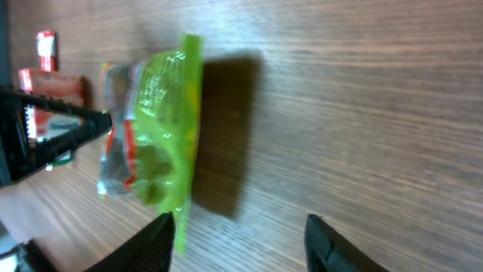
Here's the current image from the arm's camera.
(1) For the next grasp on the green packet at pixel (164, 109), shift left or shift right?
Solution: left
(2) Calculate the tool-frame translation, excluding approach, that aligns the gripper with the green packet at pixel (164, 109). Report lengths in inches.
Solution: left: 1.9 inches; up: 0.8 inches
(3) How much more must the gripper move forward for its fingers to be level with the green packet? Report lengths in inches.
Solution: 3.0 inches
